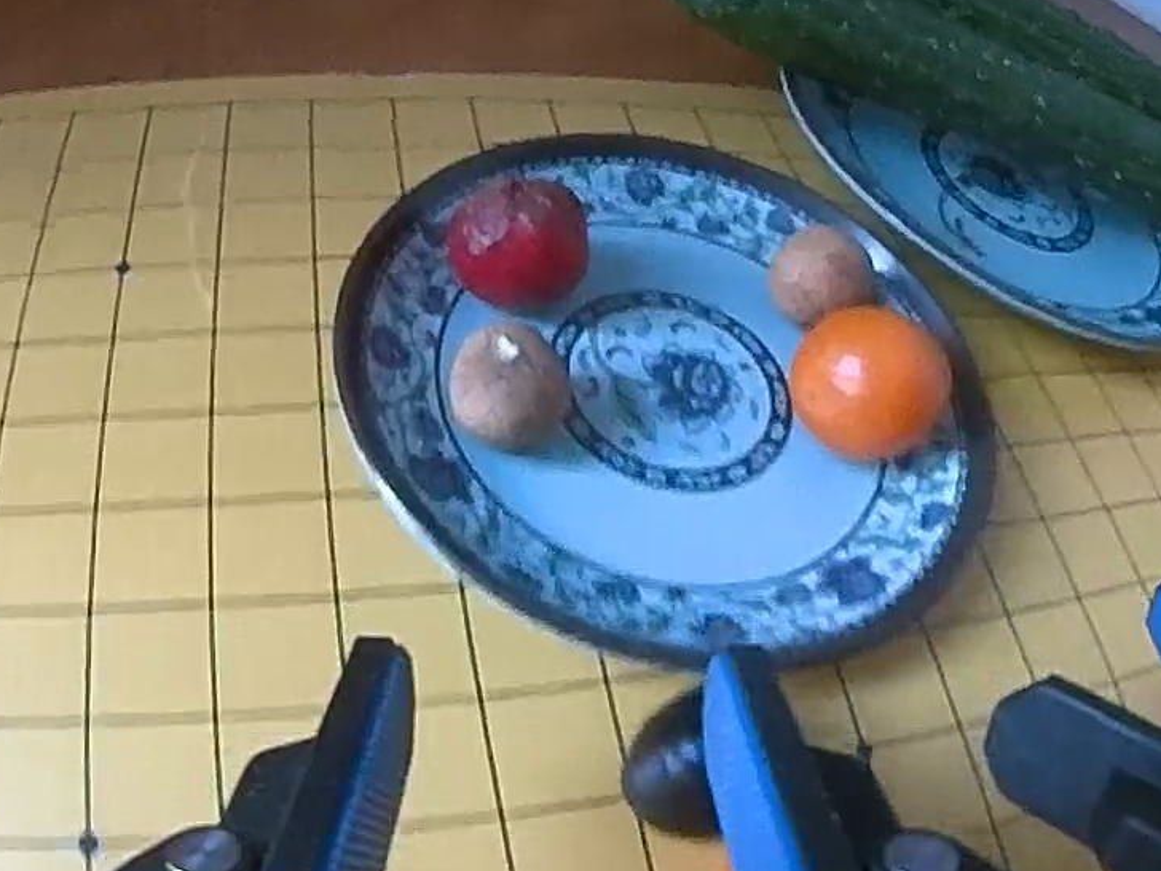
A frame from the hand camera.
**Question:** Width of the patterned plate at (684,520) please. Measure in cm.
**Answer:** 14.4 cm

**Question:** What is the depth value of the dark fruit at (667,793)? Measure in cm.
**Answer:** 14.5 cm

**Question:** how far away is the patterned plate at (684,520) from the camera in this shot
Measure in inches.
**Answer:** 7.7 in

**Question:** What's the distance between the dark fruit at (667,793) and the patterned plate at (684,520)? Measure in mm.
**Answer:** 63 mm

